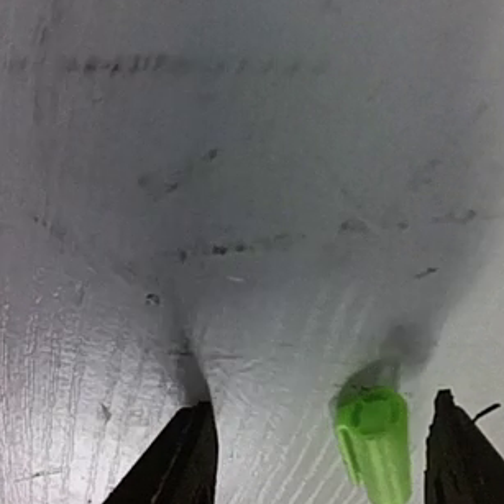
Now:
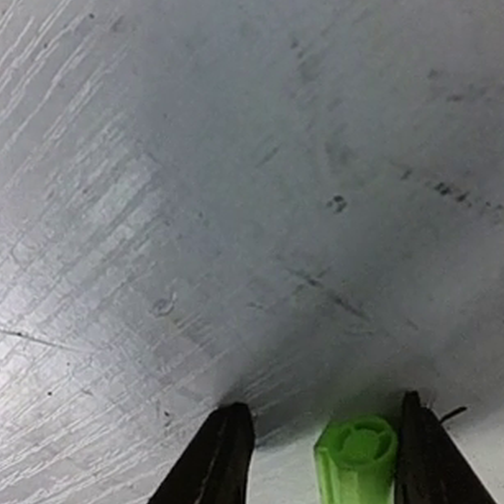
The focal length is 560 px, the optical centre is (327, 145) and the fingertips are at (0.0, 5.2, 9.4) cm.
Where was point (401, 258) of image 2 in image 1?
[233, 308]
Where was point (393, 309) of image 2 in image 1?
[260, 342]
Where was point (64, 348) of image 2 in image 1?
[72, 469]
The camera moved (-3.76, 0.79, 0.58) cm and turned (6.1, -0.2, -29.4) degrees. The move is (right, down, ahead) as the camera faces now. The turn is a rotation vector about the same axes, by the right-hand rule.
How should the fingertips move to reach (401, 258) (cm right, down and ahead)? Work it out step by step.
Match in image 1: (233, 308)
Lens distortion: small
With the camera's turn undone = (233, 308) rotated by (-6.1, 0.2, 29.4) degrees = (147, 302)
Disparity in x = 147 - 401 = -254 px
Pixels from centre = 147 - 327 = -180 px
Depth = (focal length · move right - pixels from centre · move ahead) / disparity = (560 · (-3.76) - (-180) · 0.58) / (-254) = (-2105.6 - (-104.4)) / (-254) = -2001.2 / (-254) = 7.9 cm
Right of the camera = (x - centre x) · depth / focal length = (401 - 327) · 7.9 / 560 = 1.0 cm
Down from the camera = (y - centre y) · depth / focal length = (258 - 145) · 7.9 / 560 = 1.6 cm
From the fingertips = (right, down, depth) - fingertips = (1.0, 1.6, 7.9) - (0.0, 5.2, 9.4) = (1.0, -3.6, -1.5) cm
Between the fingers? no
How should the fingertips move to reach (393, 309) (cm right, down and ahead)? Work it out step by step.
Match in image 1: (260, 342)
Lens distortion: noticeable, but triangulation still works here
With the camera's turn undone = (260, 342) rotated by (-6.1, 0.2, 29.4) degrees = (152, 348)
Disparity in x = 152 - 393 = -241 px
Pixels from centre = 152 - 327 = -175 px
Depth = (focal length · move right - pixels from centre · move ahead) / disparity = (560 · (-3.76) - (-175) · 0.58) / (-241) = (-2105.6 - (-101.5)) / (-241) = -2004.1 / (-241) = 8.3 cm
Right of the camera = (x - centre x) · depth / focal length = (393 - 327) · 8.3 / 560 = 1.0 cm
Down from the camera = (y - centre y) · depth / focal length = (309 - 145) · 8.3 / 560 = 2.4 cm
From the fingertips = (right, down, depth) - fingertips = (1.0, 2.4, 8.3) - (0.0, 5.2, 9.4) = (1.0, -2.8, -1.1) cm
Between the fingers? no
